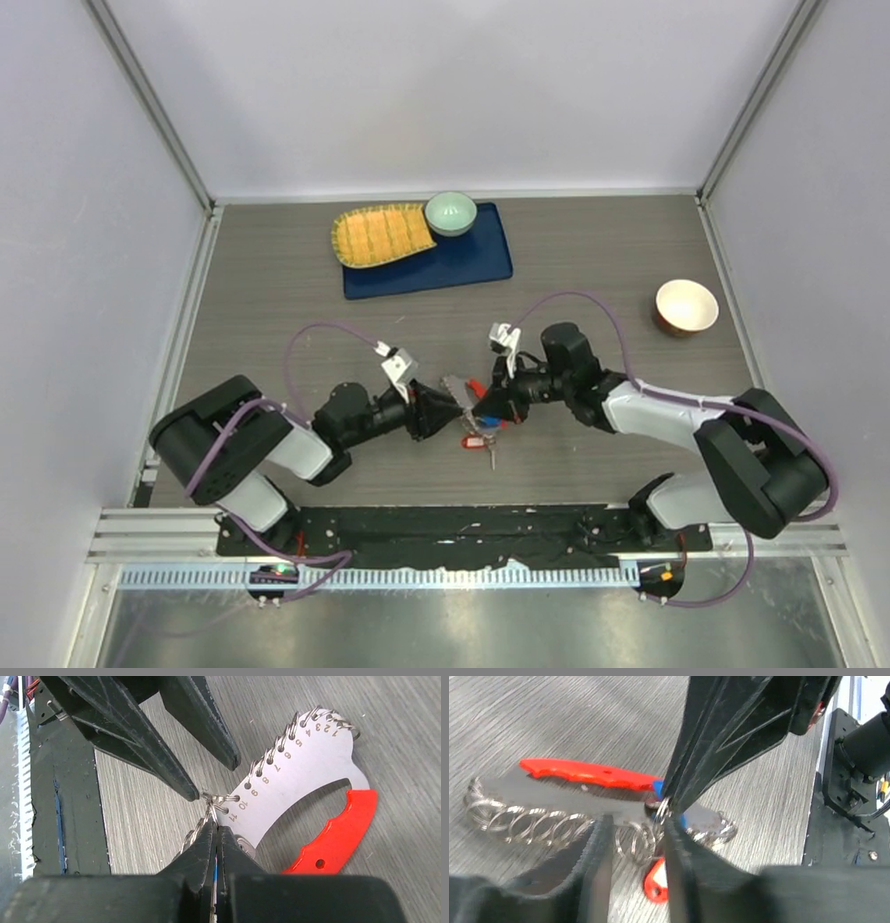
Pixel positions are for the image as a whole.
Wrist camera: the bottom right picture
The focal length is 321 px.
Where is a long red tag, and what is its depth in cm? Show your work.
Pixel: (588, 772)
Endpoints: (587, 783), (590, 763)
Span in the image = sqrt((590 - 587)^2 + (783 - 763)^2) = 20 px
True span: about 1.4 cm
Depth = focal length * true span / span in the image = 321 * 1.4 / 20 = 22.5 cm
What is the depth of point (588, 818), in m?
0.166
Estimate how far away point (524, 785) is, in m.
0.186
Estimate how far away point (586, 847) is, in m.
0.103
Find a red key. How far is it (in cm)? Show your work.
Pixel: (657, 882)
Endpoints: (654, 865), (656, 903)
Span in the image = sqrt((656 - 654)^2 + (903 - 865)^2) = 38 px
True span: about 2.4 cm
Depth = focal length * true span / span in the image = 321 * 2.4 / 38 = 20.3 cm
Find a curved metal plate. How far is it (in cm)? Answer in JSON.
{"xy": [563, 797], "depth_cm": 17.9}
